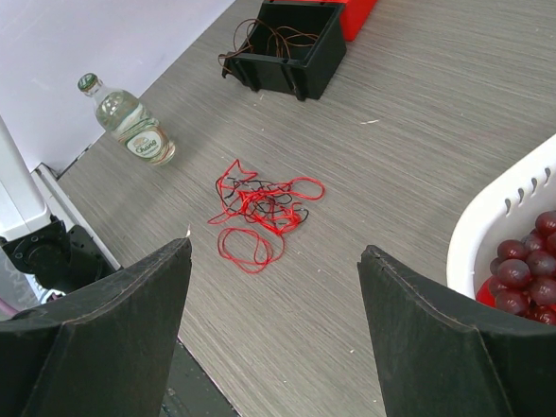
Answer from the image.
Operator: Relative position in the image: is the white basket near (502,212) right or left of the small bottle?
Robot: right
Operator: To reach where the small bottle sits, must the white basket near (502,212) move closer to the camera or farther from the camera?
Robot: farther
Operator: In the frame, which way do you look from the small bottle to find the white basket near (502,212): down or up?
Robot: down
